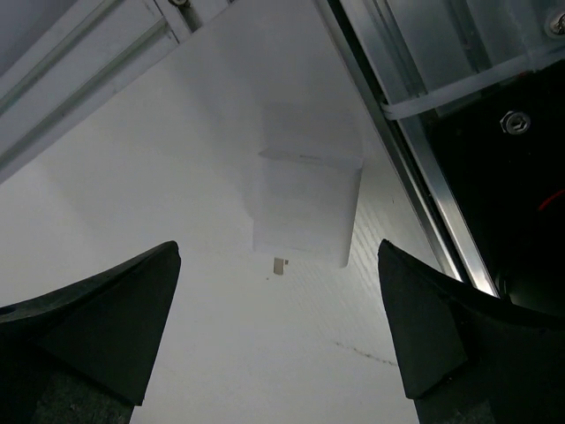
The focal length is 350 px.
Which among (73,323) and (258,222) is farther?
(258,222)

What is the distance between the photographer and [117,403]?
9.9 centimetres

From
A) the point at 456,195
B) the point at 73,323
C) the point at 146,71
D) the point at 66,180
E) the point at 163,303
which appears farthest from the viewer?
the point at 66,180

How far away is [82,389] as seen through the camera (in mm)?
83

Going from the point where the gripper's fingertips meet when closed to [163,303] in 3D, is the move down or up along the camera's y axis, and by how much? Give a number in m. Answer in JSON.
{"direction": "down", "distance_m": 0.018}

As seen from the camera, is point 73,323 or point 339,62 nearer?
point 73,323

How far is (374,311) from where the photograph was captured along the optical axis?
22.5cm

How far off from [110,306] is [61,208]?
206mm

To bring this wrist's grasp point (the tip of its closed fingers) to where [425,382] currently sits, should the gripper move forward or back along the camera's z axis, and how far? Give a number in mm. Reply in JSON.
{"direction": "back", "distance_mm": 51}

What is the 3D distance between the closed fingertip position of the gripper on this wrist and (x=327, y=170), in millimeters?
51

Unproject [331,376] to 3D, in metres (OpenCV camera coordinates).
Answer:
(0.030, 0.121, 0.250)

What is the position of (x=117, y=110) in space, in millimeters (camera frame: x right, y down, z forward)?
(-110, -64, 221)

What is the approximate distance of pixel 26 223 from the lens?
273 millimetres

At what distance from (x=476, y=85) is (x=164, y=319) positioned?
6.80 inches

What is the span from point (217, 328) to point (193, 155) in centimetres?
13.0

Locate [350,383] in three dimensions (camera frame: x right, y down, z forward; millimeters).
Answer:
(44, 125, 248)

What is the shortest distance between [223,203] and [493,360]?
0.597 feet

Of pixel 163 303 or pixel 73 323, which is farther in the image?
pixel 163 303

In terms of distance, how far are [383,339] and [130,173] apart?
0.668ft

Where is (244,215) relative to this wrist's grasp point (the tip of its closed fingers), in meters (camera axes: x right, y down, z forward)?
(-0.023, -0.015, 0.075)

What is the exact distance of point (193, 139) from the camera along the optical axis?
0.21m

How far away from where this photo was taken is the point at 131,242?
0.831ft

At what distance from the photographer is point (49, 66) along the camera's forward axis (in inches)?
9.02

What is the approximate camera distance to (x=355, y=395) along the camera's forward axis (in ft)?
0.82

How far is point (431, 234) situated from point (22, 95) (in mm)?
288

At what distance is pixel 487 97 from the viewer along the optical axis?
0.528 ft

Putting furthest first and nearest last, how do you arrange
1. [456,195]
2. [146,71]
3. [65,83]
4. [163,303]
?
[65,83] > [146,71] > [456,195] > [163,303]
